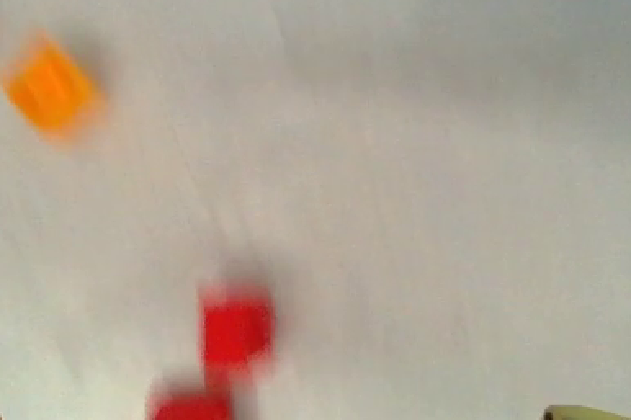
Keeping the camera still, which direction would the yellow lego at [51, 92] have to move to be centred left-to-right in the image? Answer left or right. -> Right.
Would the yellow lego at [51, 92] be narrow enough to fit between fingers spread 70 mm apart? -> Yep.
